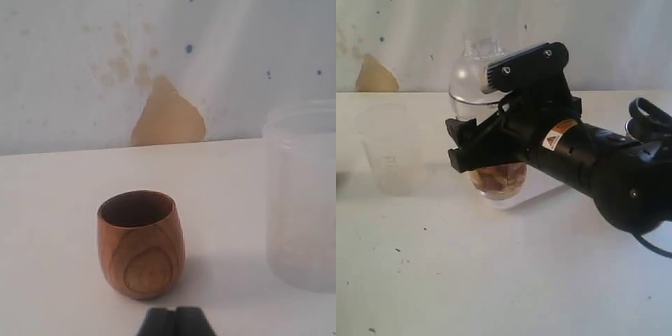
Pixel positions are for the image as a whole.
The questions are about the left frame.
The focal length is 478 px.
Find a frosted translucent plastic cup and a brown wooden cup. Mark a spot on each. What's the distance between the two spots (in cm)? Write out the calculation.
Frosted translucent plastic cup: pixel (327, 194), depth ≈ 36.0 cm
Brown wooden cup: pixel (139, 243), depth ≈ 37.3 cm
Difference across the image ≈ 14.6 cm
Depth difference = 37.3 - 36.0 = 1.3 cm
Straight-line distance = √(difference across the image² + depth difference²) = √(14.6² + 1.3²) = 14.7 cm
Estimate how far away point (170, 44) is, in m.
0.67
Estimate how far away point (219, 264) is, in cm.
44.8
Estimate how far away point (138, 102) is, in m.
0.71
